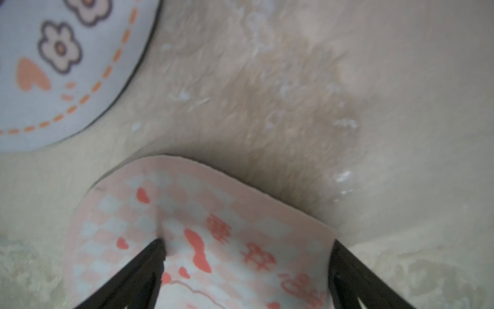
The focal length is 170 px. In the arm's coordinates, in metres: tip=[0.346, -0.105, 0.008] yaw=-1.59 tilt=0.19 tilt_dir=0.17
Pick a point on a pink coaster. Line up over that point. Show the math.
Pink coaster: at (249, 250)
Going straight down, the gripper lands at: (244, 252)
Offset right in the image ~ 0.003 m
Offset up in the image ~ 0.010 m
Image right, in the arm's axes = (cos(yaw), sin(yaw)) = (cos(-1.59), sin(-1.59)) = (-0.019, -1.000)
Image up, in the arm's axes = (-sin(yaw), cos(yaw)) = (1.000, -0.019)
Move = offset right * image right + offset up * image up = 0.003 * (-0.019, -1.000) + 0.010 * (1.000, -0.019) = (0.010, -0.003) m
Goal = tip + move = (0.346, -0.105) + (0.010, -0.003) = (0.356, -0.108) m
Length of the move = sqrt(0.010**2 + (-0.003)**2) = 0.010 m
Lined up before the move (within 0.02 m)? 0.010 < 0.02, so yes
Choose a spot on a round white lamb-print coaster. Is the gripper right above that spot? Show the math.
Round white lamb-print coaster: at (72, 45)
Going straight down, the gripper lands at: (244, 252)
Offset right in the image ~ -0.068 m
Offset up in the image ~ 0.093 m
Image right, in the arm's axes = (cos(yaw), sin(yaw)) = (cos(-1.59), sin(-1.59)) = (-0.019, -1.000)
Image up, in the arm's axes = (-sin(yaw), cos(yaw)) = (1.000, -0.019)
Move = offset right * image right + offset up * image up = -0.068 * (-0.019, -1.000) + 0.093 * (1.000, -0.019) = (0.094, 0.066) m
Goal = tip + move = (0.346, -0.105) + (0.094, 0.066) = (0.440, -0.039) m
Length of the move = sqrt(0.094**2 + 0.066**2) = 0.115 m
Lined up (within 0.02 m)? 0.115 >= 0.02, so no
